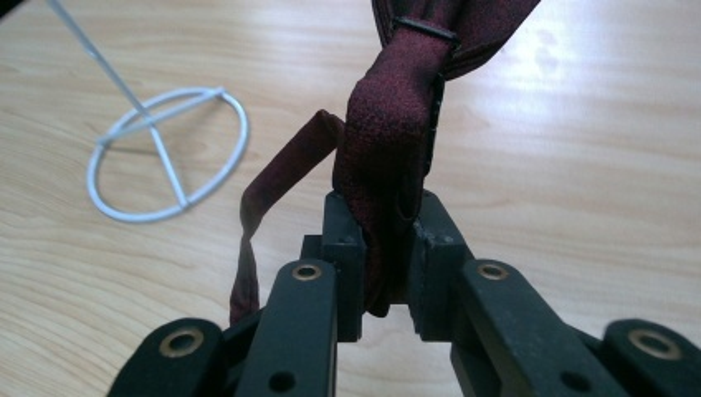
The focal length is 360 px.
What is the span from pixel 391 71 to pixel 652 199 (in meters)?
0.22

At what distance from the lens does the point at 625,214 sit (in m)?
0.21

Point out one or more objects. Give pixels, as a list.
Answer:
- bow tie (389, 156)

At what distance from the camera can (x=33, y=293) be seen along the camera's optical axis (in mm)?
242

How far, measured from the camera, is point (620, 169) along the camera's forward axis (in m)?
0.22

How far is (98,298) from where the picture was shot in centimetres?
23.1

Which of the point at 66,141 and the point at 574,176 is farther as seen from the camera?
the point at 66,141

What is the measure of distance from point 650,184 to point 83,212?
390 millimetres

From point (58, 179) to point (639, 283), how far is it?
0.42 metres

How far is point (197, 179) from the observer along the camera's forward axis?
269 millimetres

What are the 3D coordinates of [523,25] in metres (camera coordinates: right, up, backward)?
(0.150, 0.149, -0.306)

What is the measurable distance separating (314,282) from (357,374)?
139mm

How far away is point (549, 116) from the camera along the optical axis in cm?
25.1

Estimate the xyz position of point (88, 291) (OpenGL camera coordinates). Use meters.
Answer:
(-0.172, -0.061, -0.235)

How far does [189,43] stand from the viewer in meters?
0.38

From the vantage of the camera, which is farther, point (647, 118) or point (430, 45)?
point (647, 118)

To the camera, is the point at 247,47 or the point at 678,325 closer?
the point at 678,325

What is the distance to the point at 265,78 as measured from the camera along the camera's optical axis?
1.054ft
